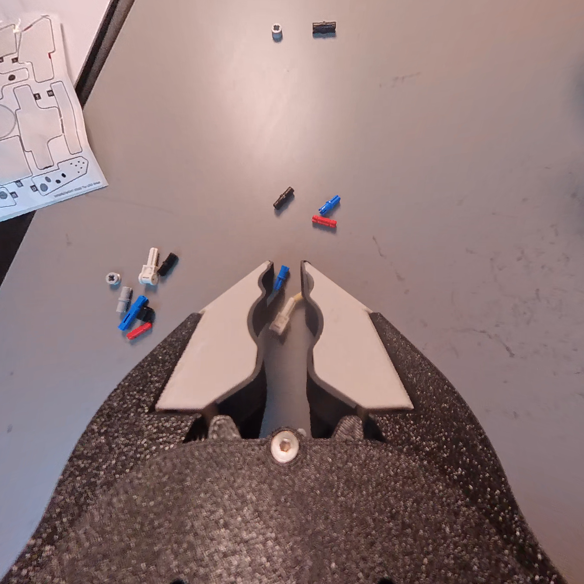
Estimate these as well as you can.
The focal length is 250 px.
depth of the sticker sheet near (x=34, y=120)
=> Approximately 16.0cm
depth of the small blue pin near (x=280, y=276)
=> Approximately 14.9cm
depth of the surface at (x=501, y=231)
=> Approximately 15.1cm
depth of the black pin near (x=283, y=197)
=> Approximately 15.4cm
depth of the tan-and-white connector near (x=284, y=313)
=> Approximately 14.8cm
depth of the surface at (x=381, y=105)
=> Approximately 16.4cm
